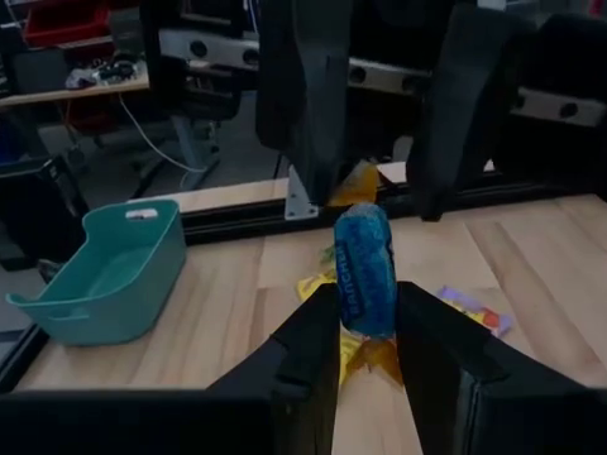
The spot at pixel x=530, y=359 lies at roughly 63 millimeters from the camera.
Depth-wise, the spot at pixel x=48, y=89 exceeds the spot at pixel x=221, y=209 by 1903 millimeters.
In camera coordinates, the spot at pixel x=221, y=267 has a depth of 561 millimeters.
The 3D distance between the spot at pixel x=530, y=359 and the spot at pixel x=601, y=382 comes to 356 millimeters.
